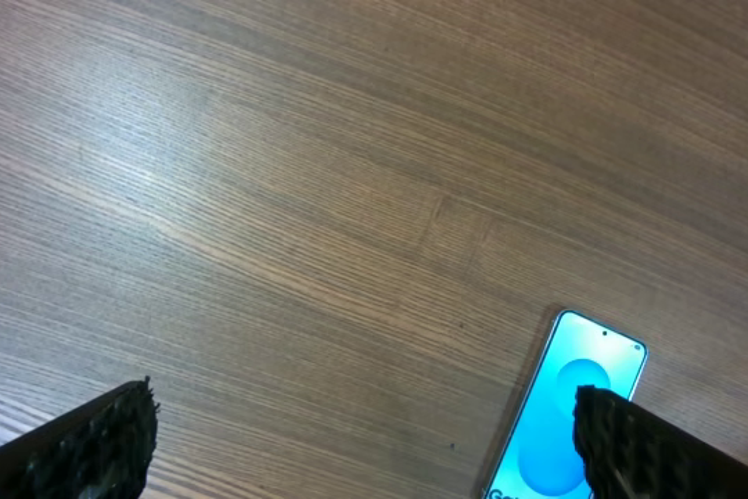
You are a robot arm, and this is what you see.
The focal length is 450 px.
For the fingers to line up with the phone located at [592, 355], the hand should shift 15 centimetres to the right.
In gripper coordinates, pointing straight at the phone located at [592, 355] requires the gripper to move down.
